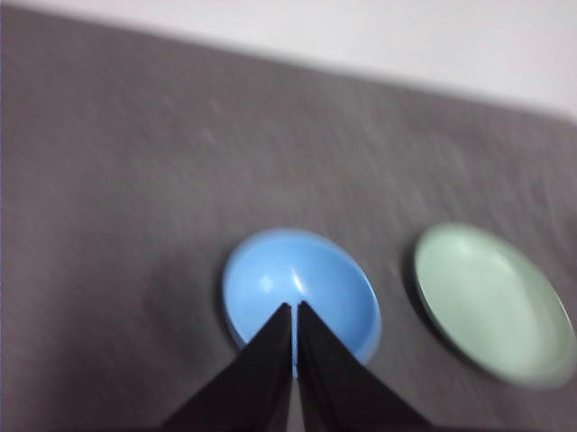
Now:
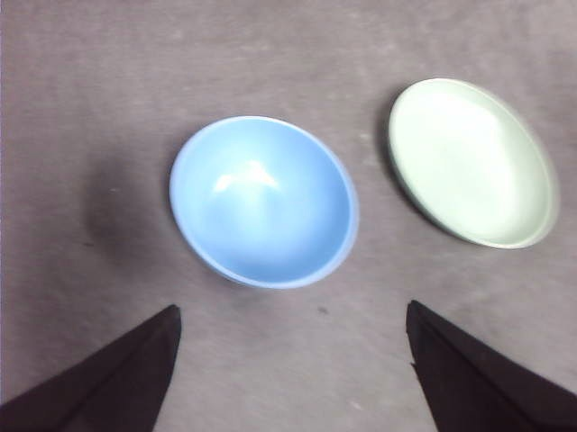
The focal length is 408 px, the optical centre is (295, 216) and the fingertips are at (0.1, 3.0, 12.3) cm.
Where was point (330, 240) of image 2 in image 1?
[354, 346]
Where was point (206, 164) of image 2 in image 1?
[255, 269]
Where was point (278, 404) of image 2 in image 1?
out of view
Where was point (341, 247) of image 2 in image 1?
[363, 351]
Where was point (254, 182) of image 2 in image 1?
[294, 292]
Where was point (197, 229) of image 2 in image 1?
[241, 321]
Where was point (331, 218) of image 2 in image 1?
[356, 329]
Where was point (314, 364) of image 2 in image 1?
out of view
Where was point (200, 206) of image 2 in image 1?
[247, 303]
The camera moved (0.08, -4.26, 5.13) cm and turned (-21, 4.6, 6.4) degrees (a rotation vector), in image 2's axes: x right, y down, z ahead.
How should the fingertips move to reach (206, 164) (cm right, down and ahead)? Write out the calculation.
Match in image 1: (255, 269)
Lens distortion: small
Without the rotation = (255, 269) rotated by (21, -4.6, -6.4) degrees = (218, 124)
Disparity in y = 124 - 164 = -40 px
Pixels from centre = 124 - 216 = -92 px
Depth = (focal length · move down - pixels from centre · move ahead) / disparity = (408 · (-4.26) - (-92) · 5.13) / (-40) = (-1738.08 - (-471.96)) / (-40) = -1266.12 / (-40) = 31.7 cm
Right of the camera = (x - centre x) · depth / focal length = (206 - 295) · 31.7 / 408 = -6.9 cm
Down from the camera = (y - centre y) · depth / focal length = (164 - 216) · 31.7 / 408 = -4.0 cm
Offset = (right, down, depth) - fingertips = (-6.9, -4.0, 31.7) - (0.1, 3.0, 12.3) = (-7.0, -7.0, 19.4) cm
Would closing now pinch that exact spot? no
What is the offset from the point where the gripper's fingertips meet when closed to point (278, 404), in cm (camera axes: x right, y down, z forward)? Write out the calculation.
Match in image 1: out of view, so can't triangulate
Depth by eye ≈ 29.5 cm
Right of the camera = (x - centre x) · depth / focal length = (278 - 295) · 29.5 / 408 = -1.2 cm
Down from the camera = (y - centre y) · depth / focal length = (404 - 216) · 29.5 / 408 = 13.6 cm
Offset = (right, down, depth) - fingertips = (-1.2, 13.6, 29.5) - (0.1, 3.0, 12.3) = (-1.3, 10.6, 17.2) cm
Would closing now pinch that exact spot? no
